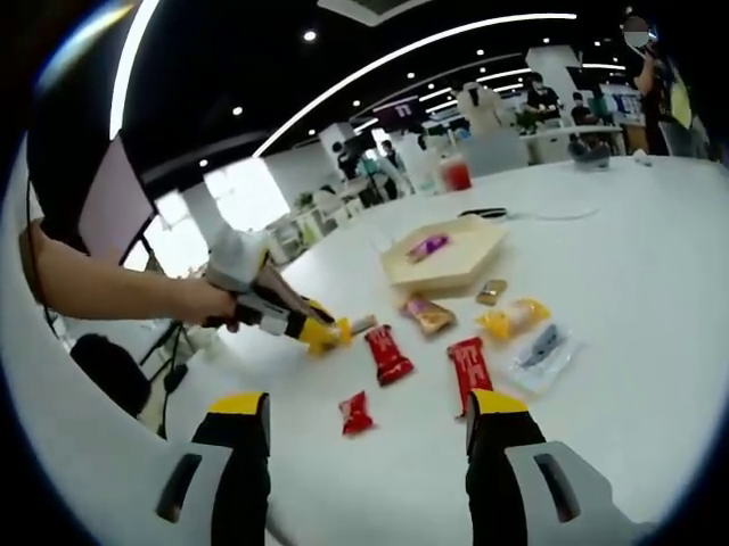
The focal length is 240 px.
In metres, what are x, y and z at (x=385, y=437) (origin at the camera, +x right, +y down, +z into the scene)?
(0.014, 0.130, 0.173)

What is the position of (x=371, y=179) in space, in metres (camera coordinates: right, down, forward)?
(0.046, -1.761, 3.852)

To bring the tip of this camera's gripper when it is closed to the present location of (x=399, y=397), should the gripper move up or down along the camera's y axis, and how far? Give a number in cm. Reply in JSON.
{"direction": "down", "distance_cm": 5.2}

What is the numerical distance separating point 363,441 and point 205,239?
4896mm

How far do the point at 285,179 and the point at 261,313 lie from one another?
226.35 inches

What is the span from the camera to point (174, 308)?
22.5cm

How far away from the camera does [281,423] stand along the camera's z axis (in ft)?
0.743

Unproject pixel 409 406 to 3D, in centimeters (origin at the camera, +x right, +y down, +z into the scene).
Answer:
(3.5, 11.0, 19.1)

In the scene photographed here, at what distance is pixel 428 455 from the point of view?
0.468ft

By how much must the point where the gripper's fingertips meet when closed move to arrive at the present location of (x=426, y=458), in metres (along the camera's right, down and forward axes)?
(0.031, 0.076, 0.013)

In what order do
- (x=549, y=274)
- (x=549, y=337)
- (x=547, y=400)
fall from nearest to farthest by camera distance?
(x=547, y=400) → (x=549, y=337) → (x=549, y=274)

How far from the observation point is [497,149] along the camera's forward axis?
1.149 m

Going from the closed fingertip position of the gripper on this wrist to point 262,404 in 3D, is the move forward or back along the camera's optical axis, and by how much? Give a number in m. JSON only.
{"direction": "back", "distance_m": 0.039}

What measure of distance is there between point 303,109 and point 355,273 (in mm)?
4656

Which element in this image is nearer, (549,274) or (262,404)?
(262,404)

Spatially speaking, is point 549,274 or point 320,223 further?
point 320,223

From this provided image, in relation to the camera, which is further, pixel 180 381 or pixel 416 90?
pixel 416 90

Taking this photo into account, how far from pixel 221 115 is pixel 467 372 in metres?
4.251

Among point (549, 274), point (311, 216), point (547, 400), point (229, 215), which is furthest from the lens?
point (229, 215)

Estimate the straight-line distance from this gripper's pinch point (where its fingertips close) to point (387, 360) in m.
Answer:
0.114

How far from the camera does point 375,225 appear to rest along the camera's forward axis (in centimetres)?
81.3

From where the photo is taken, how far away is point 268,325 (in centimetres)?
26.2

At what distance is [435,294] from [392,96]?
19.795 ft

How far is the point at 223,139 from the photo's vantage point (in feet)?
10.436

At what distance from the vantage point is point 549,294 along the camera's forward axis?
0.705ft

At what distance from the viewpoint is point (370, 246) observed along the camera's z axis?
633 millimetres

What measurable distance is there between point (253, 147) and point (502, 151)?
5.154m
